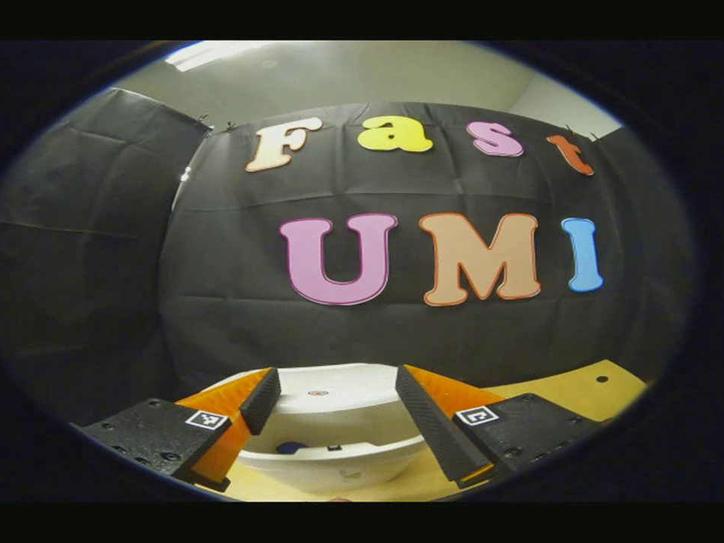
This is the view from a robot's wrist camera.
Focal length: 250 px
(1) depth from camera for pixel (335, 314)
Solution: Around 63.8 centimeters
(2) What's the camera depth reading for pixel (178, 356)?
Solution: Around 63.5 centimeters
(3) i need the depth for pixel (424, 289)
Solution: Around 59.1 centimeters
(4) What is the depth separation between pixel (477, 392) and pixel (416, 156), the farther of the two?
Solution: Around 52.7 centimeters
